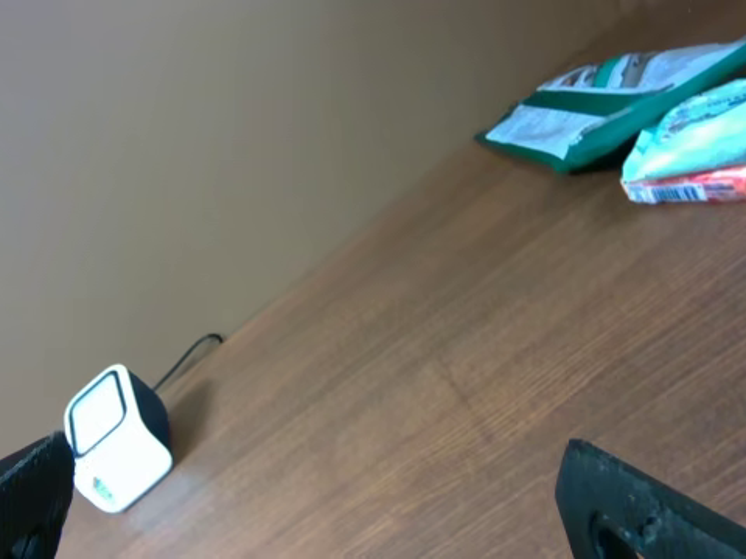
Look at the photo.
Query: fingertips to the teal wrapped pack at 715,132, full move in tool frame pls
A) 0.232 m to the left, then 0.027 m up, then 0.230 m forward
B) 0.232 m to the left, then 0.027 m down, then 0.230 m forward
C) 0.232 m to the right, then 0.027 m up, then 0.230 m forward
D) 0.232 m to the right, then 0.027 m down, then 0.230 m forward
Result: C
